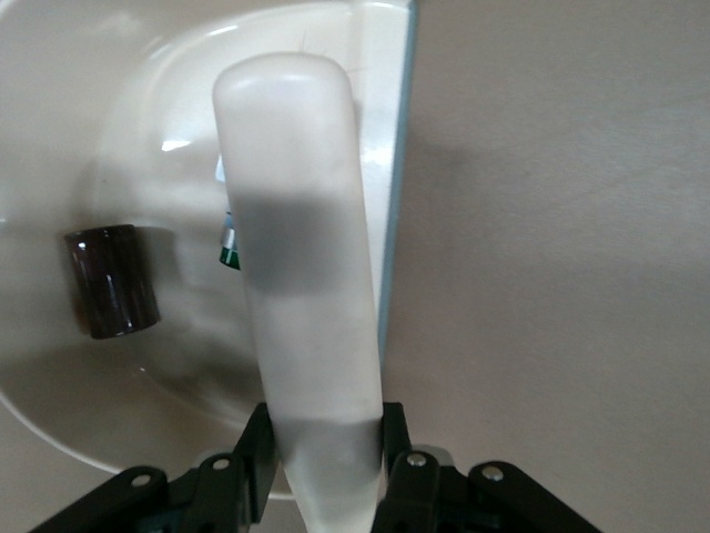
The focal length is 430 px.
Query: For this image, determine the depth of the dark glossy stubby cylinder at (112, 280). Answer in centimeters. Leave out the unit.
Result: 19.1
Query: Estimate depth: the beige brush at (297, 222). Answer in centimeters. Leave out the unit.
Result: 12.5
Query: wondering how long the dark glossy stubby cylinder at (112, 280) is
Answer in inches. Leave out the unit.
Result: 1.9
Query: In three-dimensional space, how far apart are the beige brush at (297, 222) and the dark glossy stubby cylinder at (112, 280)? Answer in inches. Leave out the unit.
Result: 4.5
